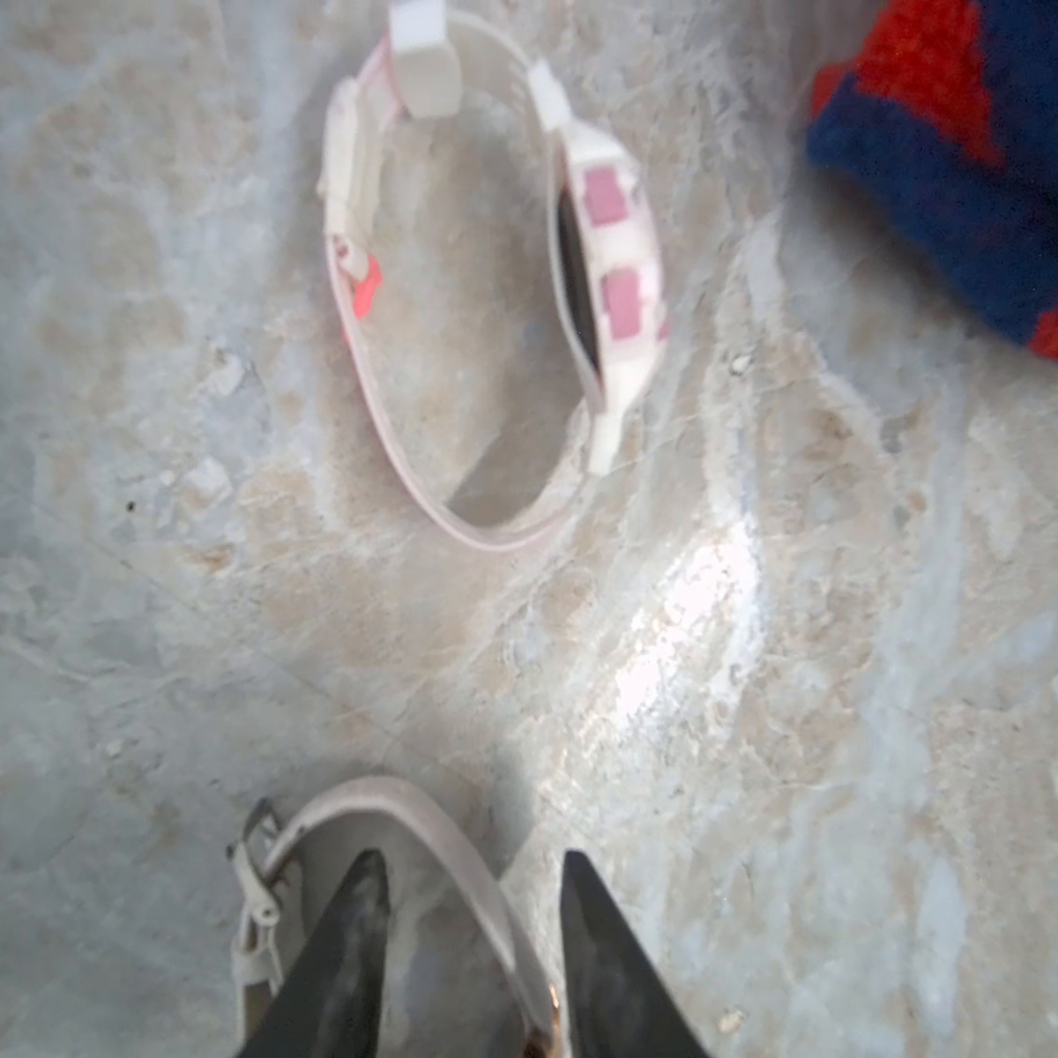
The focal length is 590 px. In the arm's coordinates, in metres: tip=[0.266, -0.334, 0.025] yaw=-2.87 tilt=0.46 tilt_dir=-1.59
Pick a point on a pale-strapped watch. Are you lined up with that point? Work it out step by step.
Pale-strapped watch: at (456, 858)
Going straight down, the gripper lands at: (469, 850)
Error right in the image ≈ -0.002 m
Error up in the image ≈ -0.001 m
Image right, in the arm's axes = (cos(yaw), sin(yaw)) = (cos(-2.87), sin(-2.87)) = (-0.963, -0.268)
Image up, in the arm's axes = (-sin(yaw), cos(yaw)) = (0.268, -0.963)
Move = error right × image right + error up × image up = -0.002 × (-0.963, -0.268) + (-0.001) × (0.268, -0.963) = (0.002, 0.001) m
New position = tip + move = (0.266, -0.334) + (0.002, 0.001) = (0.268, -0.333) m
Length of the move = √(0.002² + 0.001²) = 0.002 m
Lined up (within 0.02 m)? 0.002 < 0.02, so yes
